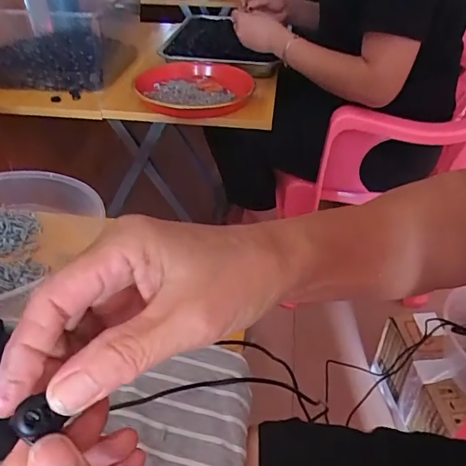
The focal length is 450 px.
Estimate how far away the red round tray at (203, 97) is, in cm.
82.7
